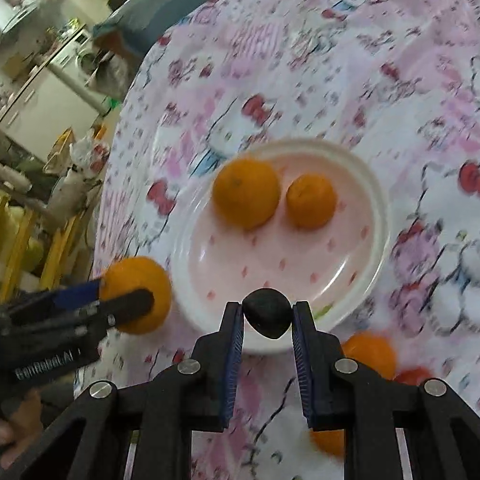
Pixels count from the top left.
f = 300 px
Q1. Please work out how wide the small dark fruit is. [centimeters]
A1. 2.2 cm

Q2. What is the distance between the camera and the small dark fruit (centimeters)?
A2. 11.8 cm

